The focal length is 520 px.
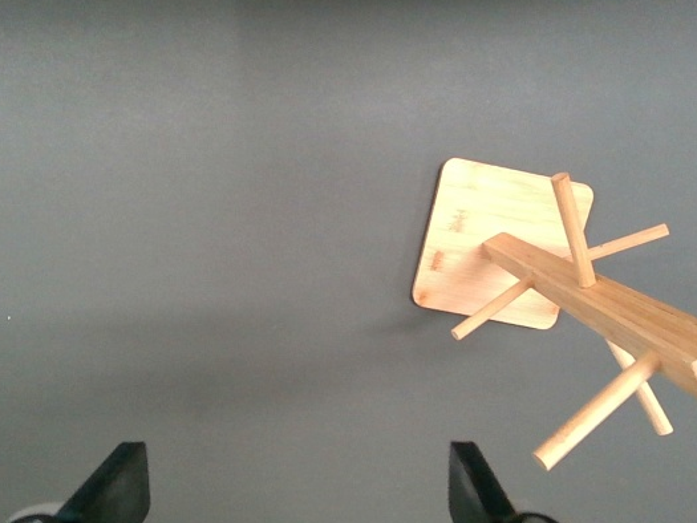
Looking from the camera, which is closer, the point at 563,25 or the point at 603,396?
the point at 603,396

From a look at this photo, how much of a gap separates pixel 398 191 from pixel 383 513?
38.8 cm

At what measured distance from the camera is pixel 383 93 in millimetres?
530

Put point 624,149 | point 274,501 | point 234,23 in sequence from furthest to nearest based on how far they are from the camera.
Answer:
point 274,501 → point 624,149 → point 234,23

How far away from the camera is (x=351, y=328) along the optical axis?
575 millimetres

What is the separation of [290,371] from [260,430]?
0.084 meters

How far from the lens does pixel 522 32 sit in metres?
0.524

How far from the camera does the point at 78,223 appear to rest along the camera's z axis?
0.544 m

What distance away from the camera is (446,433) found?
602 mm

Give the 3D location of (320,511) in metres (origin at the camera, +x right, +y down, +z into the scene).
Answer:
(-0.034, 0.307, 0.617)

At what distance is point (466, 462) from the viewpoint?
5.23 inches

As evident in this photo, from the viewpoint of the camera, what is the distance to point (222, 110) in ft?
1.733

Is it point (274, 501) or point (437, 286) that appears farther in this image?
point (274, 501)

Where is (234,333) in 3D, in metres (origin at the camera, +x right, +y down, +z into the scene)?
(-0.129, 0.082, 0.572)

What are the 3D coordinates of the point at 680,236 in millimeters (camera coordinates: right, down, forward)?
(356, -26, 567)

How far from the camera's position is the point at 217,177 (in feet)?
1.772

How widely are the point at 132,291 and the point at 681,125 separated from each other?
60.8cm

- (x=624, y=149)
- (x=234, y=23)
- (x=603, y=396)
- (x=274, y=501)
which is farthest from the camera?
(x=274, y=501)

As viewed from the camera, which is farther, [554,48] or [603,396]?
[554,48]

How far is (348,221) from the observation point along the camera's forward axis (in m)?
0.553

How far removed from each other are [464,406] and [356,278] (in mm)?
198

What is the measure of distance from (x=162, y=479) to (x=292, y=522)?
0.551ft

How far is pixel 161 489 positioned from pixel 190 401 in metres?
0.125
